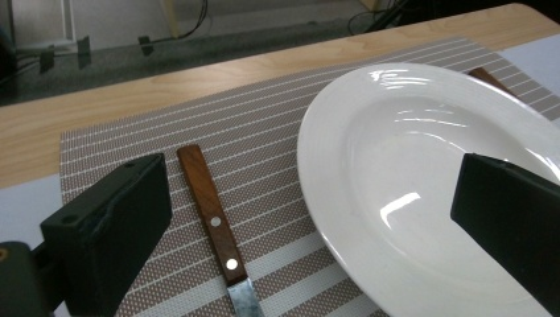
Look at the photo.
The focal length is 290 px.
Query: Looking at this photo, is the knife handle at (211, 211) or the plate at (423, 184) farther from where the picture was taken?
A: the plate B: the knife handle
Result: A
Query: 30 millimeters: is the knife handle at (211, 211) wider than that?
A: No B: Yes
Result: A
